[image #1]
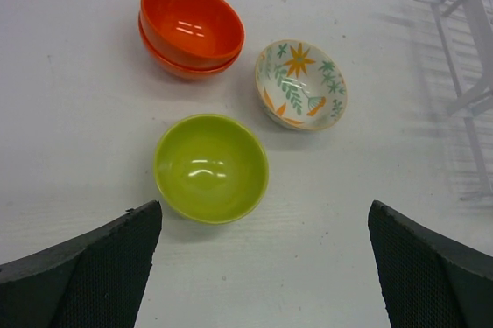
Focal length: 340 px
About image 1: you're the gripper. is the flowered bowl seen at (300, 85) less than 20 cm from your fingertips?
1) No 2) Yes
1)
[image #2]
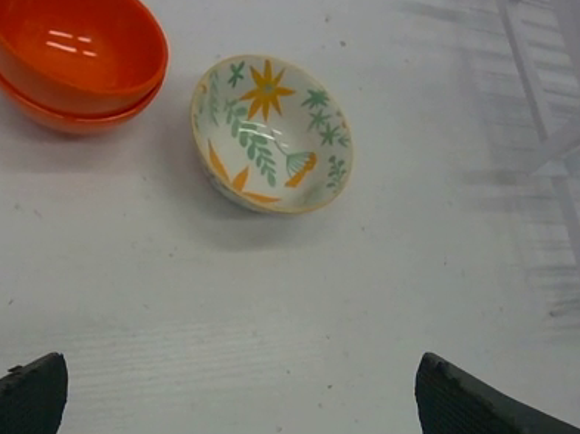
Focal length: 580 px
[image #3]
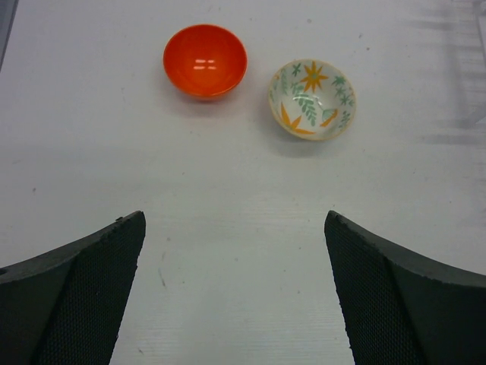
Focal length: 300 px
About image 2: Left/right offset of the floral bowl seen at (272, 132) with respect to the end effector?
1.5 cm right
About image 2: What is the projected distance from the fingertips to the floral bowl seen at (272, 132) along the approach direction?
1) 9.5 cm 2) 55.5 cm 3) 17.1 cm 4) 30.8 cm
4)
